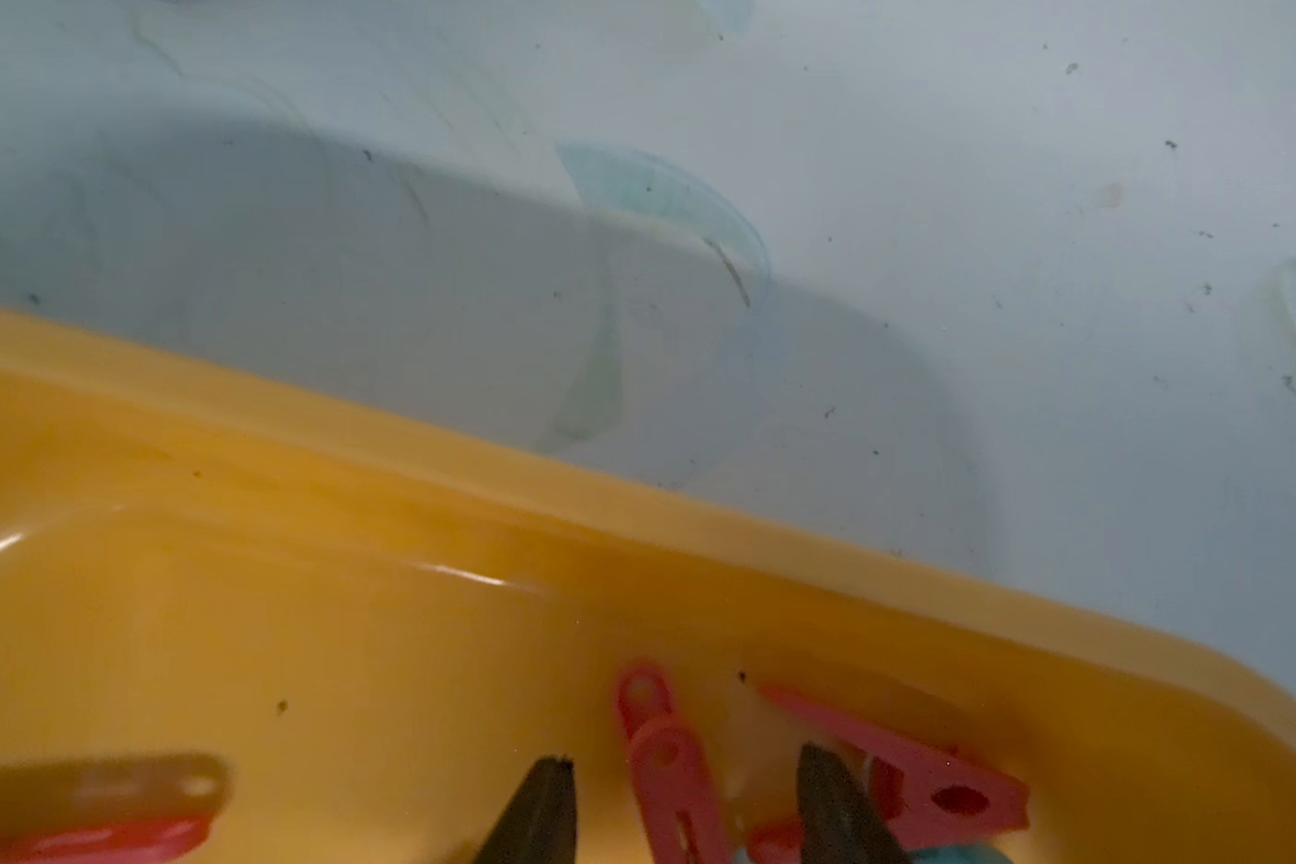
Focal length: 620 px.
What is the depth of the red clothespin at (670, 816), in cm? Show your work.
Physical span ≈ 1.4 cm
Edge pixels: (644, 824), (718, 803)
Span in the image = √((718 - 644)² + (824 - 803)²) = 77 px
Distance = focal length × physical span / span in the image = 620 × 1.4 / 77 = 11.3 cm
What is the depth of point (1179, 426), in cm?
16.5
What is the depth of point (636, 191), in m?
0.151
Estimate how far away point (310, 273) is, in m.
0.136
